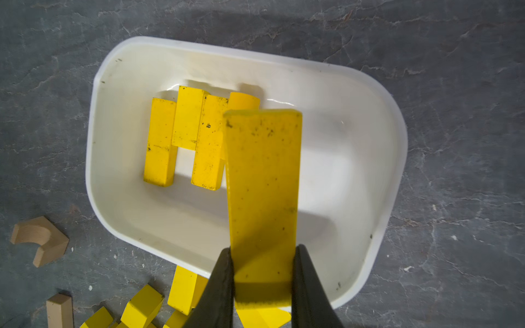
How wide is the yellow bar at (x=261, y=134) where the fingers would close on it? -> About 2.9 cm
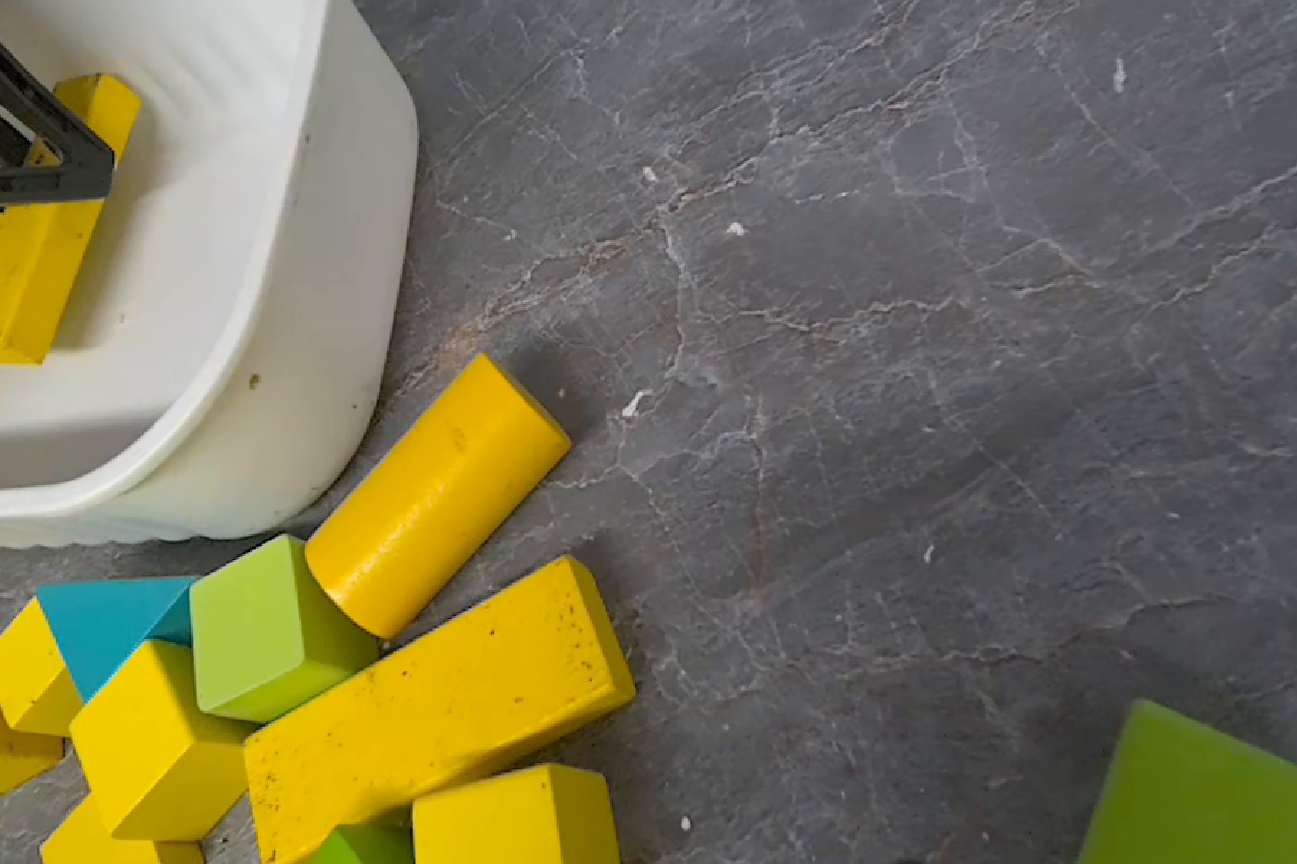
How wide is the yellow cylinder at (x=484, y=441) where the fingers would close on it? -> About 2.9 cm
